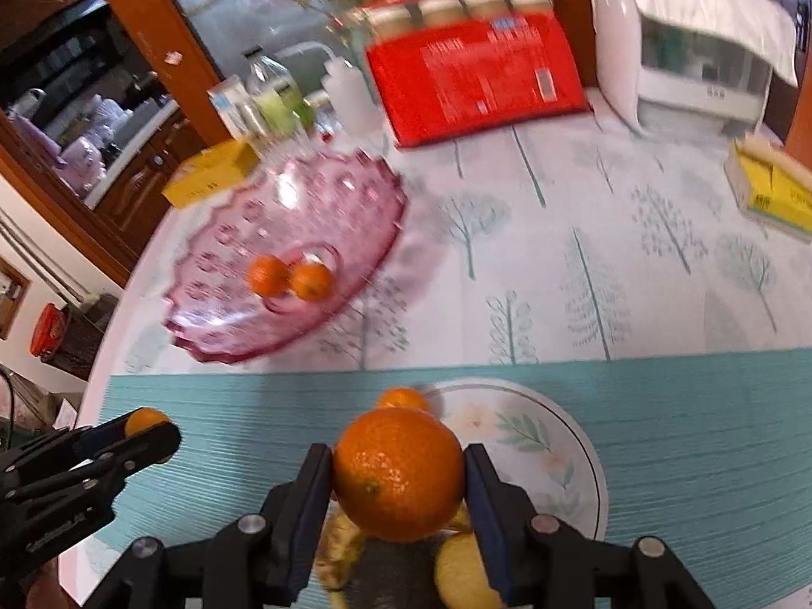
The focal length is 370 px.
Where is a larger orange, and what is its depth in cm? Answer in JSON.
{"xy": [399, 472], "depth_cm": 10.2}
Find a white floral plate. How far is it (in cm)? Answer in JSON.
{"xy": [548, 441], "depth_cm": 25.4}
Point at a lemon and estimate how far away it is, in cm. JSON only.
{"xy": [465, 579], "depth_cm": 17.4}
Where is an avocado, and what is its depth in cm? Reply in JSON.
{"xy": [396, 593], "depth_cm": 19.3}
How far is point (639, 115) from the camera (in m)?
0.34
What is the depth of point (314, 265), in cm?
34.0
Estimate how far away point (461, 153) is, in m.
0.42
